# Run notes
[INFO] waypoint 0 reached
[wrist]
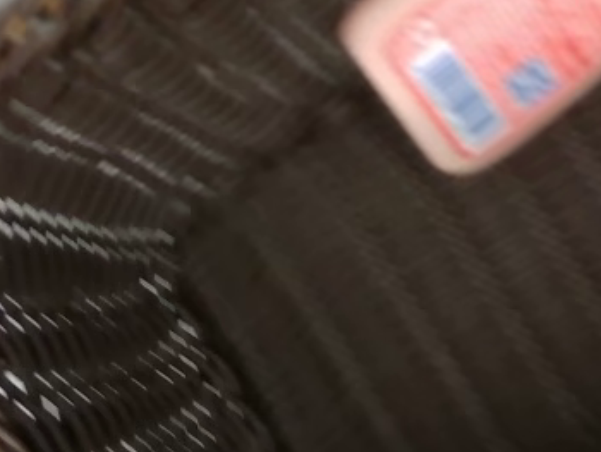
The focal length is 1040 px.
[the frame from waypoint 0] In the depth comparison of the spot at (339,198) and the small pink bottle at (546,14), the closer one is the small pink bottle at (546,14).
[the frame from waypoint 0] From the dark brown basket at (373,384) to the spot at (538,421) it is fifty-one millimetres.
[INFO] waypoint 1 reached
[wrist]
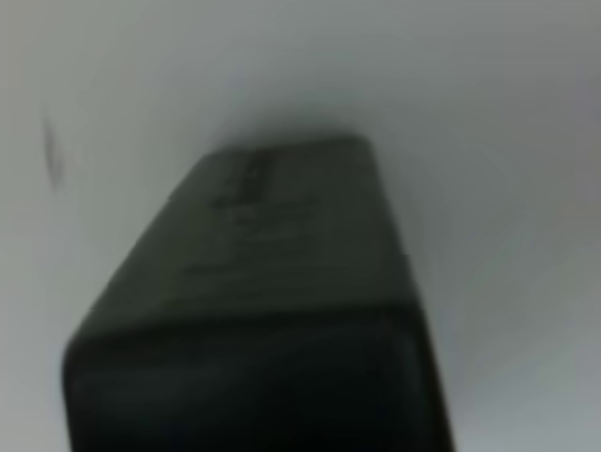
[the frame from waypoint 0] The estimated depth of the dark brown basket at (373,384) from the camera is three hundred nineteen millimetres.
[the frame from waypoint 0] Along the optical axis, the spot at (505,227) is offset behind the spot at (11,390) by forty-six millimetres.
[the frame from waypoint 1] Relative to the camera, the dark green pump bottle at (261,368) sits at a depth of ninety-seven millimetres.
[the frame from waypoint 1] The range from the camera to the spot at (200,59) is one hundred eighty-four millimetres.
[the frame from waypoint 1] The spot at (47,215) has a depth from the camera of one hundred ninety-one millimetres.
